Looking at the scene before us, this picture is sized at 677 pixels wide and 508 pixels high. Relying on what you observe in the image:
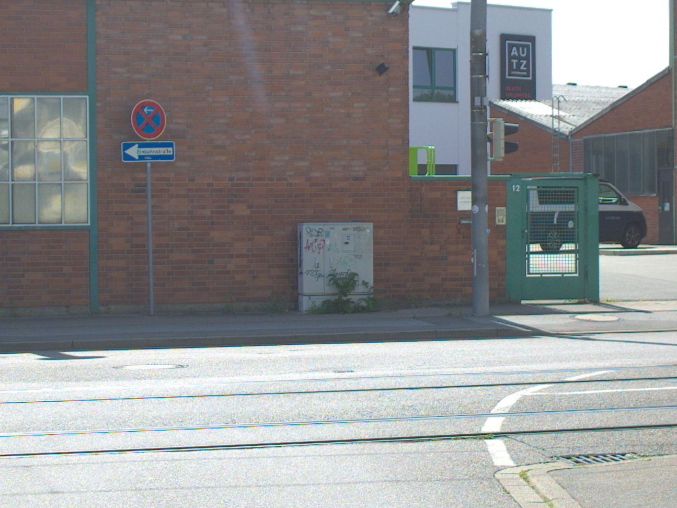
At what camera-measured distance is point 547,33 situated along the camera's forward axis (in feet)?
250

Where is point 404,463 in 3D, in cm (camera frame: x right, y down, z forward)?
(38, 119, 1027)

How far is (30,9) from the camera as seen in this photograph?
88.1 ft

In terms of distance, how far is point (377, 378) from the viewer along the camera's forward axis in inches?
606

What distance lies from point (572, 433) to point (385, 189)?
54.7 feet

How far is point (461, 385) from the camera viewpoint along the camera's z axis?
14781 millimetres

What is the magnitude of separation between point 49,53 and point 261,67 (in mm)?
3256

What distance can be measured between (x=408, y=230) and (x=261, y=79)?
3.33 m

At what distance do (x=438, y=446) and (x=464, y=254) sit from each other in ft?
57.9

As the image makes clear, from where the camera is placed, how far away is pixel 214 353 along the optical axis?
19283 mm

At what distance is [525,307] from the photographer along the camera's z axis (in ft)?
89.6

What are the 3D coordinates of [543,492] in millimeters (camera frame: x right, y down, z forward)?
(1065, 1225, 9311)

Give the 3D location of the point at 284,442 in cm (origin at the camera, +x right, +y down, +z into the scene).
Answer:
(-34, 117, 1123)

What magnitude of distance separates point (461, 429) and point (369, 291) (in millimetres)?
15929

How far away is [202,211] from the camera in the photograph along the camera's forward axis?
2754cm

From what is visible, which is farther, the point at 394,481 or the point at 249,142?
the point at 249,142

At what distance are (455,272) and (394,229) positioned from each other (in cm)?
120

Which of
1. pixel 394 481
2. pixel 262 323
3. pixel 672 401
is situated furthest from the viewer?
pixel 262 323

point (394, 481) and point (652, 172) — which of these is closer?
point (394, 481)

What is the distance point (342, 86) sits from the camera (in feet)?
91.8

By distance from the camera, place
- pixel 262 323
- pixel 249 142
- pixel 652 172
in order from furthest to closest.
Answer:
1. pixel 652 172
2. pixel 249 142
3. pixel 262 323

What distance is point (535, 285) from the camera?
2887cm

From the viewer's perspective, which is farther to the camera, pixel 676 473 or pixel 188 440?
pixel 188 440
